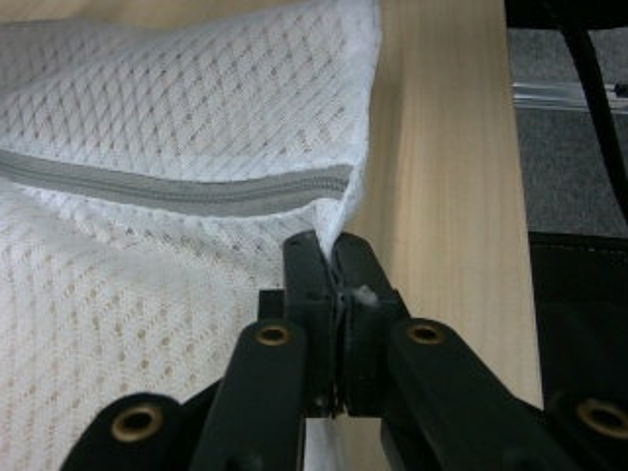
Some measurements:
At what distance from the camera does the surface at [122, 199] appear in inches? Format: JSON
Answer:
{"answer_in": 6.1}
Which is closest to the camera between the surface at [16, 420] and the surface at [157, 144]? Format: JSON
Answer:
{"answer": "surface at [16, 420]"}
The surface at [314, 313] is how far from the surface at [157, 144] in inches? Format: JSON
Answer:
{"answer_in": 4.6}
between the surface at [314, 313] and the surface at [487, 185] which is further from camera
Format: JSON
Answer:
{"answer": "surface at [487, 185]"}
